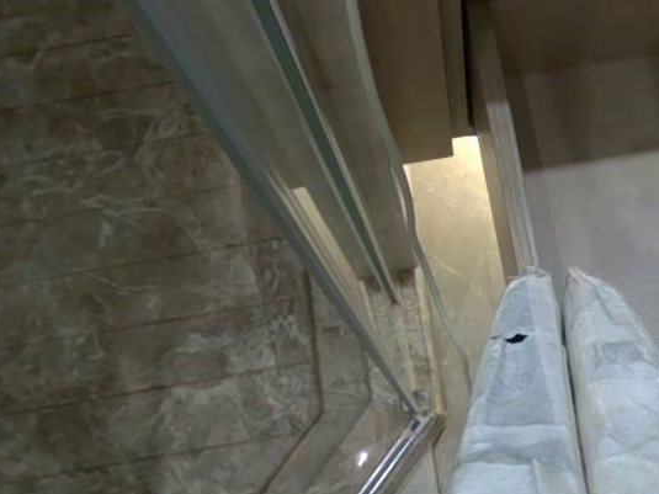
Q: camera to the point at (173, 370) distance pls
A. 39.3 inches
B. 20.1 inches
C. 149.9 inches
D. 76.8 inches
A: A
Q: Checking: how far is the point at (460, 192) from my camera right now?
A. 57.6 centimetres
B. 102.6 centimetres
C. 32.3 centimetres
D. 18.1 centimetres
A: B
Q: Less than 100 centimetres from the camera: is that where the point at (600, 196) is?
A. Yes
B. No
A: A
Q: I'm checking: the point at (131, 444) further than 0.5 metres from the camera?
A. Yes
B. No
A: A
